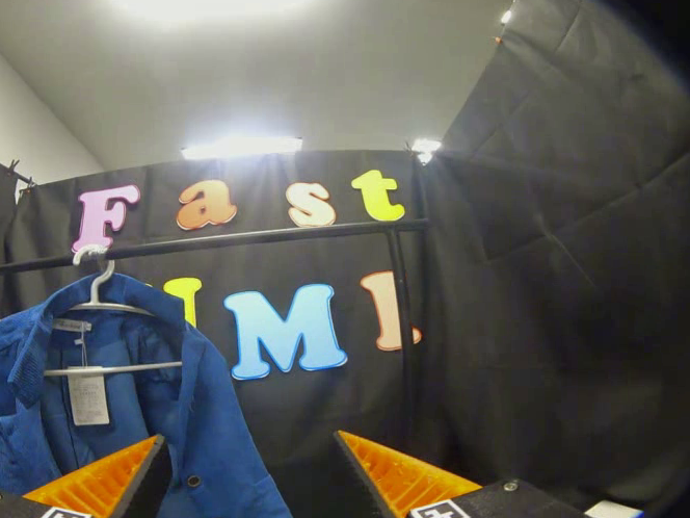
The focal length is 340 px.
I'd like the distance from the camera to the surface at x=520, y=309. Give it in cm.
approximately 82.8 centimeters
Which is nearer in depth, the surface at x=353, y=431 or the surface at x=418, y=215?
the surface at x=353, y=431
What distance is the surface at x=312, y=501 from the camera at? Give it in cm.
approximately 76.3 centimeters
Report the depth value at the surface at x=270, y=428. Give it in cm.
approximately 83.4 centimeters
What depth would a depth sensor at the camera report for the surface at x=270, y=333? Give it in cm.
approximately 96.5 centimeters
Would you say the surface at x=476, y=207 lies more than 45 centimeters from where the camera is? (Y/N)
Y
Tell me the distance between the surface at x=312, y=501 and the surface at x=418, y=215. Give it in cm.
approximately 123.8 centimeters
